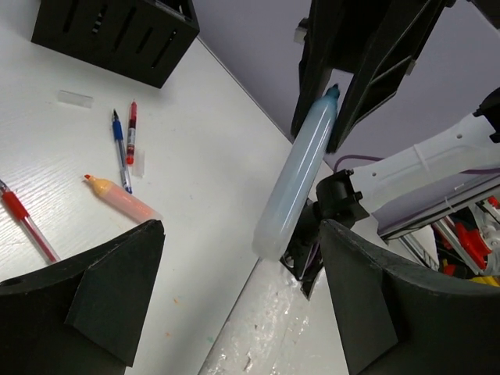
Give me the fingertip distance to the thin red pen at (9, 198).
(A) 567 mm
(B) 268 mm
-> B
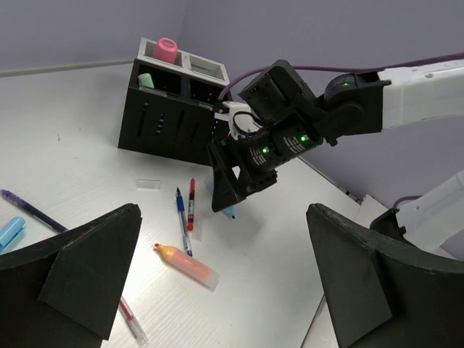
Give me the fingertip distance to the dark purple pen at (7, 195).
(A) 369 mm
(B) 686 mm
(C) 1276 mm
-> A
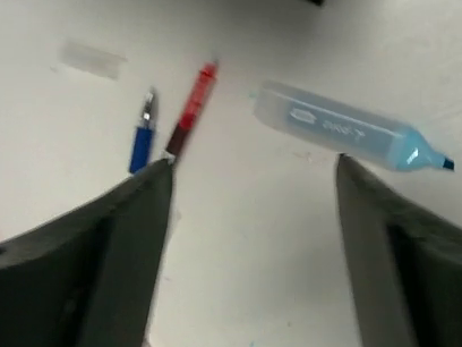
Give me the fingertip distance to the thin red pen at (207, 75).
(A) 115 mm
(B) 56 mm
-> A
